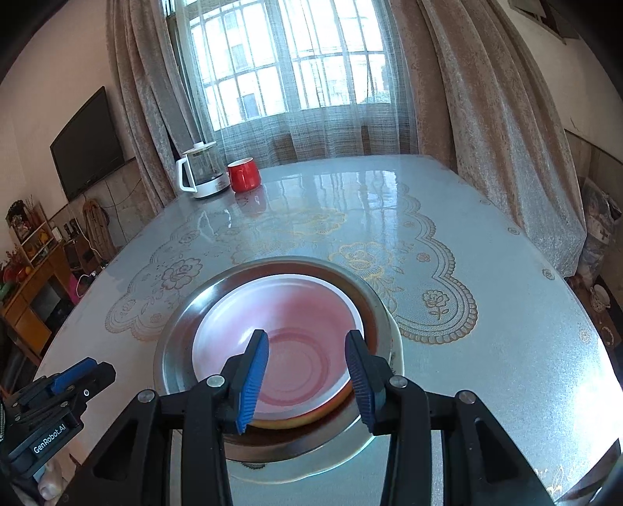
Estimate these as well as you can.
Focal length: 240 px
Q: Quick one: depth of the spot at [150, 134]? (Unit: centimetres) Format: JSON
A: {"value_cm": 84.3}
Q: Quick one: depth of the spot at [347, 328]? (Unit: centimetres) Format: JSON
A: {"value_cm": 16.2}
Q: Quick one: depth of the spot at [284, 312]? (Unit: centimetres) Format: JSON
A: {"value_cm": 19.6}
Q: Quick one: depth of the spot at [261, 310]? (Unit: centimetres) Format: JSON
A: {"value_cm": 19.4}
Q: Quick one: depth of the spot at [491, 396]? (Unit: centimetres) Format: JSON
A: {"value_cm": 14.3}
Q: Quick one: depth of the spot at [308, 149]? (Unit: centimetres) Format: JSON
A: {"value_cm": 101.6}
